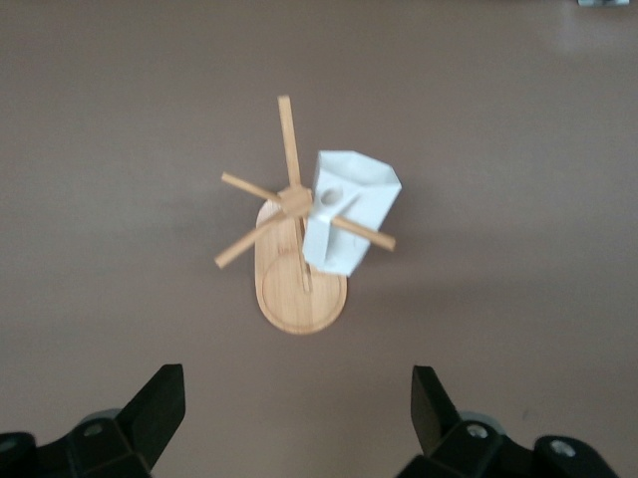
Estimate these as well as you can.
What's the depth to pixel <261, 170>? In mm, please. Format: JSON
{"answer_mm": 582}
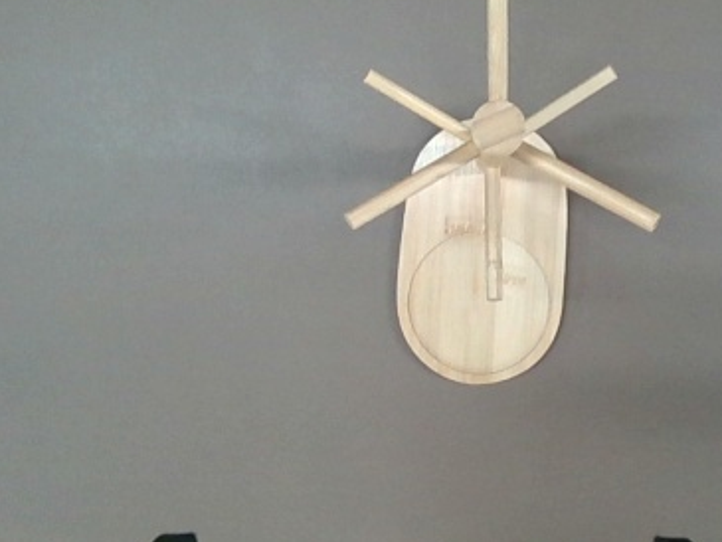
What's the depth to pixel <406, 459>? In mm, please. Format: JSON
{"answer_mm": 665}
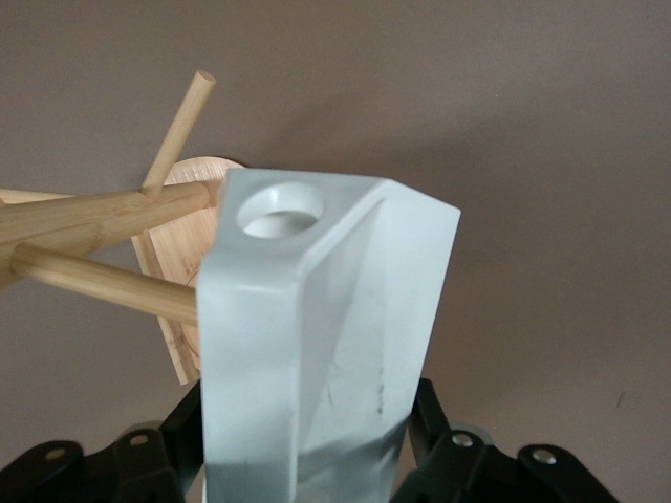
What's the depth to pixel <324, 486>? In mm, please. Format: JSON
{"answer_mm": 118}
